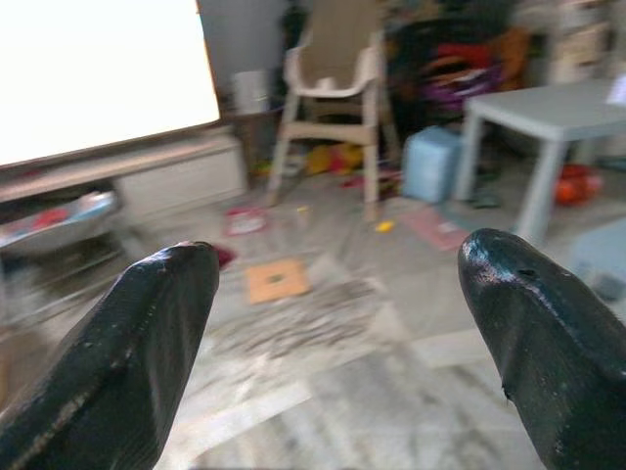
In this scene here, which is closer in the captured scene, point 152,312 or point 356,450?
point 152,312

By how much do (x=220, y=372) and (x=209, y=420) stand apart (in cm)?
14.3

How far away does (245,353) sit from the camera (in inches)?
45.59

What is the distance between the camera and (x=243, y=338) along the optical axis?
121.0 cm

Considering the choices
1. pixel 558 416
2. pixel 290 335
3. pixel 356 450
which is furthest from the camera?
pixel 290 335

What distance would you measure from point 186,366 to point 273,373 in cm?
107.8

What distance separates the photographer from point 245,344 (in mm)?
1191

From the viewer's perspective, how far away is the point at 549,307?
0.066 m

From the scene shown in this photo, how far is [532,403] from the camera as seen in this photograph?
0.236ft

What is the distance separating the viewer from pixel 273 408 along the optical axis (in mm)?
1006

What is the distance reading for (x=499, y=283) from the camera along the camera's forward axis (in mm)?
80

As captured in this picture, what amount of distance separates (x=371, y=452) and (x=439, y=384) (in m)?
0.260

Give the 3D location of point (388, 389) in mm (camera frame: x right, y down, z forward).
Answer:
(189, 402, 1029)

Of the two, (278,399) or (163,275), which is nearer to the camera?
(163,275)

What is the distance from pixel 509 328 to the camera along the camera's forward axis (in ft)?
0.254

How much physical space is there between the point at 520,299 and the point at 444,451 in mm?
975

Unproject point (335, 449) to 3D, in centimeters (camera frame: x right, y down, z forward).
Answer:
(4.4, 49.5, 90.9)

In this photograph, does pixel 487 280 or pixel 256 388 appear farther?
pixel 256 388

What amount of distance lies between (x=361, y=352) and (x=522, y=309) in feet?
3.655

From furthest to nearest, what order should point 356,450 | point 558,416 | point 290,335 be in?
point 290,335
point 356,450
point 558,416

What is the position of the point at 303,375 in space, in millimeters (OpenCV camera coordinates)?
(-33, 385, 1081)

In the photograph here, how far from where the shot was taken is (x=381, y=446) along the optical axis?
2.974ft

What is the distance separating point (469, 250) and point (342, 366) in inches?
42.02
